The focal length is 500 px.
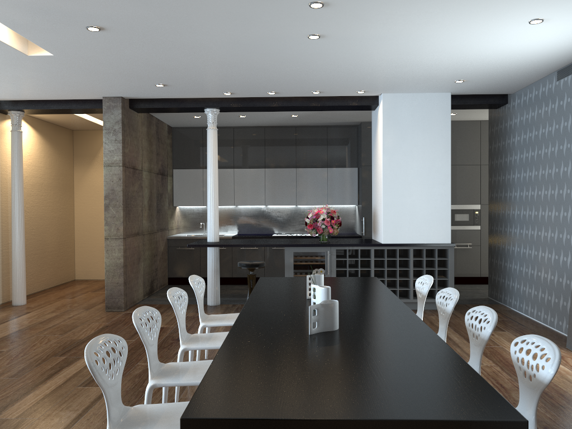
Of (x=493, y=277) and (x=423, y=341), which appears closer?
(x=423, y=341)

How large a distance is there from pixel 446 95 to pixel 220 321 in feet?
14.6

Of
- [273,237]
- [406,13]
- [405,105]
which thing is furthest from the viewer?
[273,237]

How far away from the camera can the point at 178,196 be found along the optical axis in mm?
9583

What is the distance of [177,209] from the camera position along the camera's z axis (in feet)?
32.7

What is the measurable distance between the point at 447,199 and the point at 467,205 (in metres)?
2.48

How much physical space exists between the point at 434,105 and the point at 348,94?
118 centimetres

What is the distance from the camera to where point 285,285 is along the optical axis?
4.59 metres

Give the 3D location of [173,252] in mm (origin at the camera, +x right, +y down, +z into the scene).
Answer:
(-2089, 700, 9193)

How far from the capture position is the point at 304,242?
7.09 meters

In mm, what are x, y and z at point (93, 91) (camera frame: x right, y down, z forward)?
(-2547, -1630, 6555)

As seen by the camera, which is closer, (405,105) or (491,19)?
(491,19)

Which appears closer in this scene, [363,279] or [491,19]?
[491,19]

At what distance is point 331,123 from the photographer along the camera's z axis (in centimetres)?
921

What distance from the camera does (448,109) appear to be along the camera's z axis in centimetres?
676

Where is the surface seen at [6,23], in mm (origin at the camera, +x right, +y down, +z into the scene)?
(-2323, -1588, 4124)

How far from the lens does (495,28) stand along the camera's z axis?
4.29 m

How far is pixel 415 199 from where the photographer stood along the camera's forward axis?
22.3ft

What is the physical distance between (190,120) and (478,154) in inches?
206

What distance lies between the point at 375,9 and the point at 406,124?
3084 millimetres

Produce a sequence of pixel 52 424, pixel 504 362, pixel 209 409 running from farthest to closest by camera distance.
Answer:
pixel 504 362 → pixel 52 424 → pixel 209 409

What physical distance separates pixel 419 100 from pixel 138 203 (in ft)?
14.4

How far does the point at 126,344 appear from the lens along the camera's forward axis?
2.58 metres
